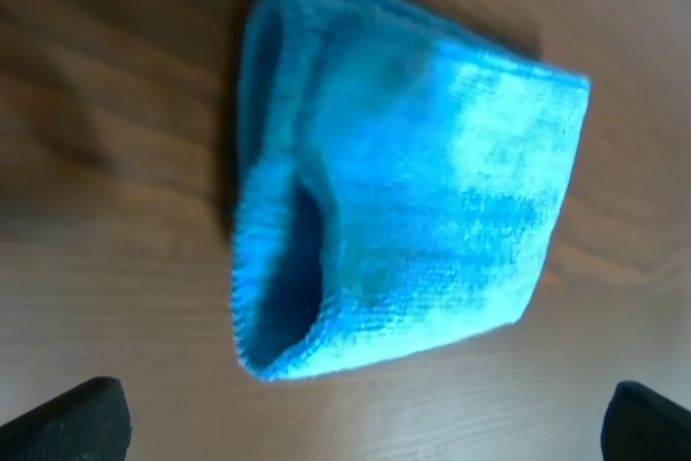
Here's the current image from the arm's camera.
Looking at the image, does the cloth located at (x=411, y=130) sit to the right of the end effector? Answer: Yes
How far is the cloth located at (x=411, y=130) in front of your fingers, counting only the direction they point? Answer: Approx. 6.9 centimeters
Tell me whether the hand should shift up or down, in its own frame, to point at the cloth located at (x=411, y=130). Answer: Up
